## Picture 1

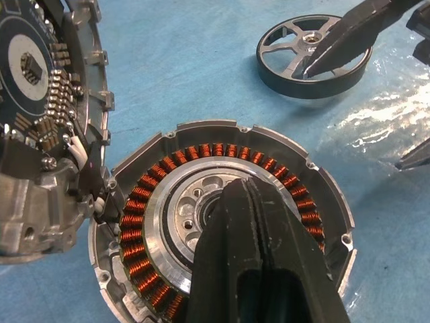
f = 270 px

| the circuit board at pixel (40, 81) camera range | 2.9 in |
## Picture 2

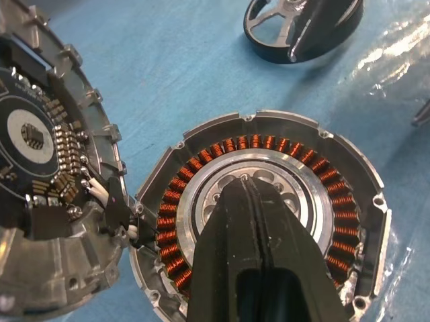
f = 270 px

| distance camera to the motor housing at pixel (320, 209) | 4.0 in |
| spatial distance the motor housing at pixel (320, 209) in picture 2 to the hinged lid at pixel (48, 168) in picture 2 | 3.7 in |
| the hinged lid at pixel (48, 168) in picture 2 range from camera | 3.1 in |
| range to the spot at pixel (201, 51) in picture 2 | 8.5 in |
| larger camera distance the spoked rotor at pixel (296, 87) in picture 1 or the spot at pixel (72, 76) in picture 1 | the spoked rotor at pixel (296, 87) in picture 1 |
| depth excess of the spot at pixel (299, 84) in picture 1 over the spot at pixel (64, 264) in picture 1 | 3.0 in |
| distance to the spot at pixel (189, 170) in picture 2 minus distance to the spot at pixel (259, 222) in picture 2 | 2.3 in |
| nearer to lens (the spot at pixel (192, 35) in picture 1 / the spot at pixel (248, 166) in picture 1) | the spot at pixel (248, 166) in picture 1 |
